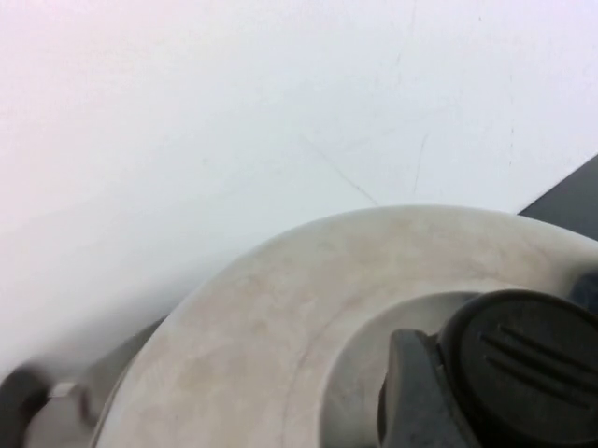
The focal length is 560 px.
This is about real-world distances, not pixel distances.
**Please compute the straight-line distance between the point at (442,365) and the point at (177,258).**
Close to 21.4 cm.

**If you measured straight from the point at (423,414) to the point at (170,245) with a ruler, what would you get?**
Roughly 22.3 cm.

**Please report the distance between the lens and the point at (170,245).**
It's 28.6 cm away.

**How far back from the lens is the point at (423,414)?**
Somewhere near 8.0 cm.

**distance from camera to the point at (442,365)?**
I'd say 9.6 cm.

